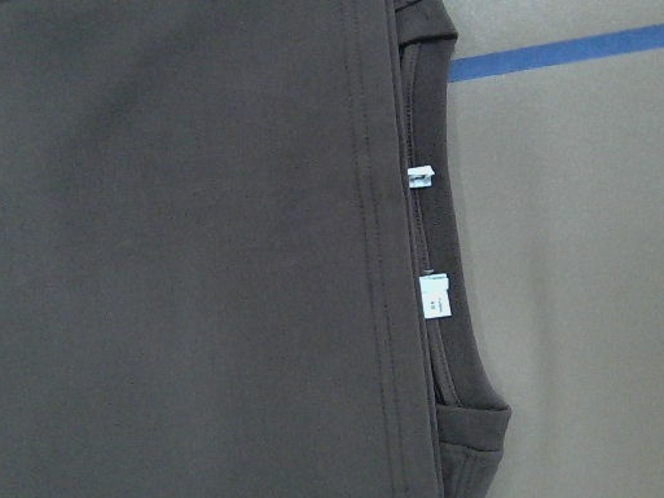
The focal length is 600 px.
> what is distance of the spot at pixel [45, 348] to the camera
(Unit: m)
0.297 m.
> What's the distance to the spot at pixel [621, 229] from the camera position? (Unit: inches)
10.4 in.
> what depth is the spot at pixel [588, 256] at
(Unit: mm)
266 mm.
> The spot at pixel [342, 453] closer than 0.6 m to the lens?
Yes.
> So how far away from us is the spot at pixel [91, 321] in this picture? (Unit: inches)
11.6 in.
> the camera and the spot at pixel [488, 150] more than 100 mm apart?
Yes.
